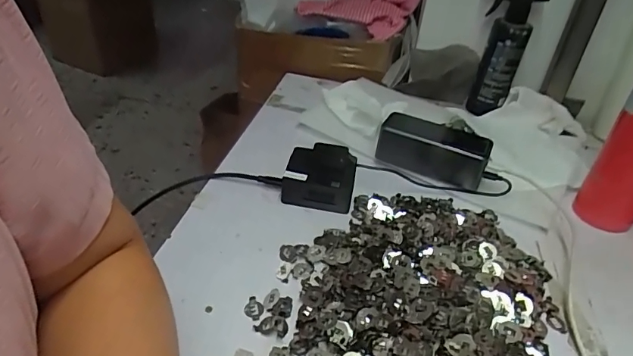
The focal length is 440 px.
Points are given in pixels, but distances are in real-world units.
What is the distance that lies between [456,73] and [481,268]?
0.414m

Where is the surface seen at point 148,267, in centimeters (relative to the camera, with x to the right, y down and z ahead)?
(-12.4, 6.6, 32.8)

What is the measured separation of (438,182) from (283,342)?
0.281 meters

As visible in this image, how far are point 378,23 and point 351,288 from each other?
0.595 meters

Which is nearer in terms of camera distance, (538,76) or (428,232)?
(428,232)

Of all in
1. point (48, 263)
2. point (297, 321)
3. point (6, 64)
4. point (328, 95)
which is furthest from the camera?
point (328, 95)

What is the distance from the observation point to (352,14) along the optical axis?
81.4 cm

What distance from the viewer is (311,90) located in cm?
72.4

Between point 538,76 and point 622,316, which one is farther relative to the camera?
point 538,76

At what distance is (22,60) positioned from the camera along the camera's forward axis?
0.731ft

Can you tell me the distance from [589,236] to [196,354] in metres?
0.428

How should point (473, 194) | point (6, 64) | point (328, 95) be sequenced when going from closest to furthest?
1. point (6, 64)
2. point (473, 194)
3. point (328, 95)

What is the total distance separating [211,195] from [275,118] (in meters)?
0.188

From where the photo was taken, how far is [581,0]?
612 millimetres

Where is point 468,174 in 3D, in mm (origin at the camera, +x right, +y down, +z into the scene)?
(179, -4, 522)

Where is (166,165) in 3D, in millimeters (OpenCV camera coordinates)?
(-644, -53, 1899)

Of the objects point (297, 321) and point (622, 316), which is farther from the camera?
point (622, 316)

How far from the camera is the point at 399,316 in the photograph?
1.170ft

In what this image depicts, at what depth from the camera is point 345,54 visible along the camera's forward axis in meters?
0.768

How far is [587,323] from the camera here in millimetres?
400

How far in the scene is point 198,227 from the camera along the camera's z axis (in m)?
0.453

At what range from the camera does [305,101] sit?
2.279ft

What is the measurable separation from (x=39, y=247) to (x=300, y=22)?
27.28 inches
